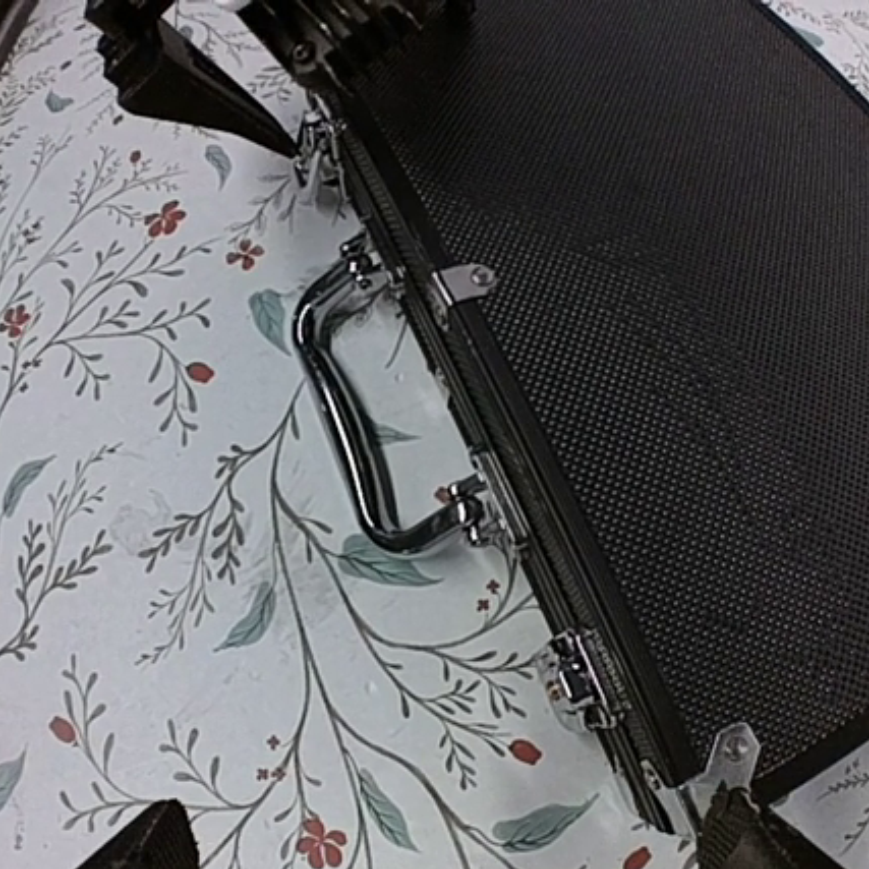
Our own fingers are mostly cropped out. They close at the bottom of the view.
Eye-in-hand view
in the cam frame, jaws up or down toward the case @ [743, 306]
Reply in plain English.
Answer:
To point straight at the case @ [743, 306], the robot's hand shifts in its camera picture up.
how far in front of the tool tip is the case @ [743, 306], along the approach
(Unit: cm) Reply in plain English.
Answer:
The forward offset of the case @ [743, 306] from the gripper's fingertips along the gripper's axis is 12 centimeters.
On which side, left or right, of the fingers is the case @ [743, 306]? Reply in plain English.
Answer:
Relative to my fingers, the case @ [743, 306] is on my right.
